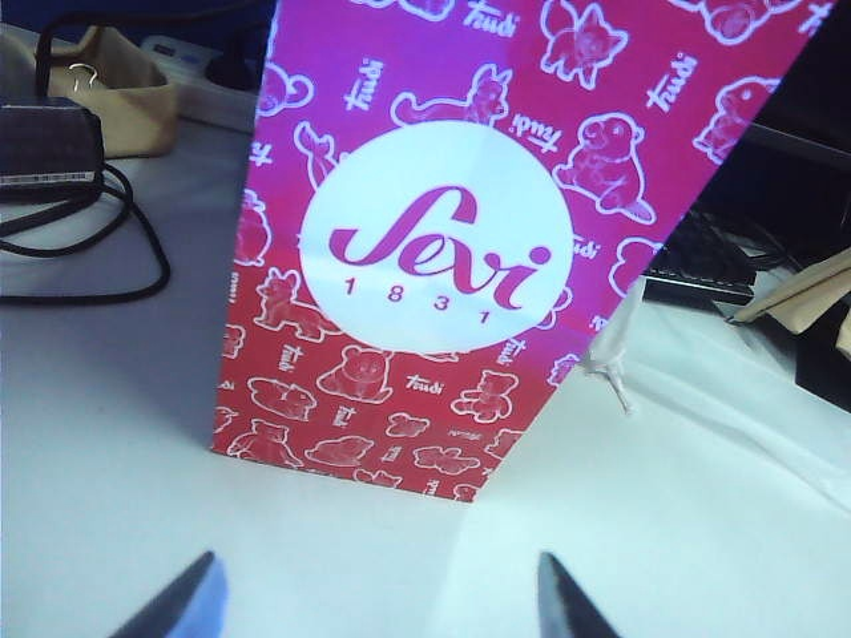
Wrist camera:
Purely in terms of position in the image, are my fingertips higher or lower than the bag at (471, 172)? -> lower
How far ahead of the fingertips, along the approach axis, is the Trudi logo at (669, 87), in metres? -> 0.090 metres
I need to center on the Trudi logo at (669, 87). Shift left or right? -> right
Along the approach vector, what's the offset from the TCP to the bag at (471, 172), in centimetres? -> 9.9 centimetres
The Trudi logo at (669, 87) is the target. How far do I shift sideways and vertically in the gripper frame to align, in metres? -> right 0.064 metres, up 0.058 metres
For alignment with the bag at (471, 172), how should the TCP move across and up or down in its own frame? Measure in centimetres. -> right 1.8 centimetres, up 3.5 centimetres
